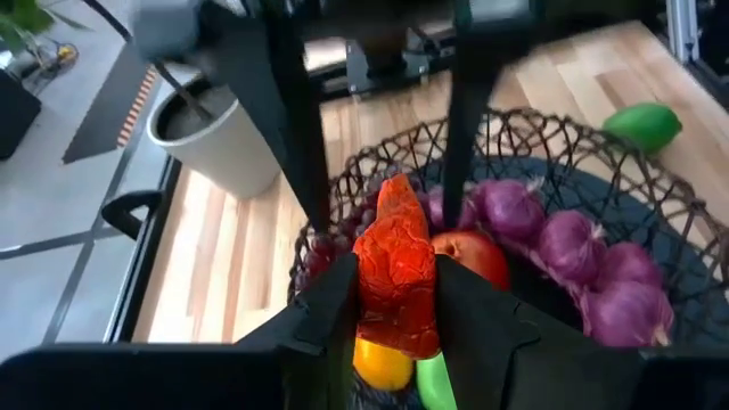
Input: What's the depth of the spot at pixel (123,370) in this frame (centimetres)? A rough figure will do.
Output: 3 cm
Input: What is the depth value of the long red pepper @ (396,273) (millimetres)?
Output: 93 mm
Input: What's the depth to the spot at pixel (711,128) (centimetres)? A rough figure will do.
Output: 41 cm
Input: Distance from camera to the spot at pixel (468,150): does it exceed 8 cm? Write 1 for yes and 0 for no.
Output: 1
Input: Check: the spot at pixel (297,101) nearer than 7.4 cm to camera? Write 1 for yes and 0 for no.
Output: 0
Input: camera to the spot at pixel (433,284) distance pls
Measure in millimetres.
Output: 94 mm
